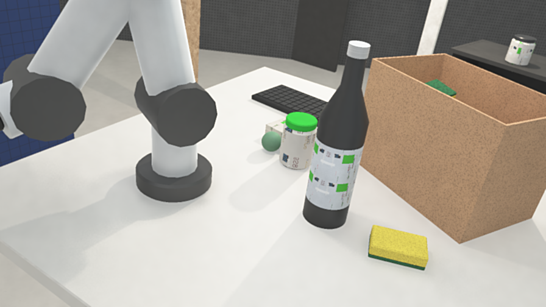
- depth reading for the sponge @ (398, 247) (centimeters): 69.7
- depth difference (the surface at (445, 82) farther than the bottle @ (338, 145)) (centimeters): 29.4
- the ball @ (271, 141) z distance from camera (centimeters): 93.9
